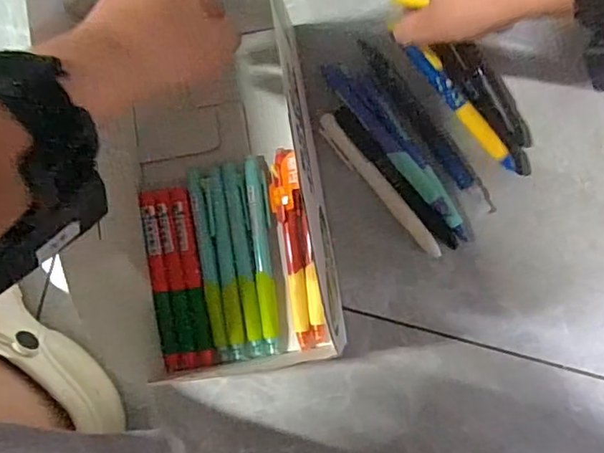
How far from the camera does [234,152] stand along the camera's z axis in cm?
41.4

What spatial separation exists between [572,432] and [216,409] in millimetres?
251

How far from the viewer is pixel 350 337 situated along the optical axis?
1.324ft

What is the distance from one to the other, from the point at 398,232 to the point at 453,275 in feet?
0.163

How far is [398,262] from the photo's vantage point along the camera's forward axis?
15.93 inches

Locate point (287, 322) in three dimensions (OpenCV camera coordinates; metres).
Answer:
(-0.010, 0.069, 0.404)

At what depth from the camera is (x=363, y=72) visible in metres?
0.411

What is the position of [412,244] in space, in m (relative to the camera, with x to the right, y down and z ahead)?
(0.079, 0.013, 0.402)

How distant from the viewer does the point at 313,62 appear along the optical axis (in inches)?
16.55

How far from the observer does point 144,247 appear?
0.416 m

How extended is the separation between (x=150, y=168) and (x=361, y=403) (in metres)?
0.229

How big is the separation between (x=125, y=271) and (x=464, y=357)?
0.249m

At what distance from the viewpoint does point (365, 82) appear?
1.346ft

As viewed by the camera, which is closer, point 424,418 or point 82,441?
point 82,441

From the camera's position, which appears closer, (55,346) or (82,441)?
(82,441)

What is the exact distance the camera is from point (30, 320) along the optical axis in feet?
1.345

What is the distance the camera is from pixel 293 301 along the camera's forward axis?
0.405m

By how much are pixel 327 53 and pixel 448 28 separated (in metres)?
0.131

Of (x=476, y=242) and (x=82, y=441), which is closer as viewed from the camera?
(x=82, y=441)

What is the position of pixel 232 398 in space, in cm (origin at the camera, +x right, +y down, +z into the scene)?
(-5.1, 12.6, 41.6)

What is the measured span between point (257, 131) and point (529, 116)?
19.6cm
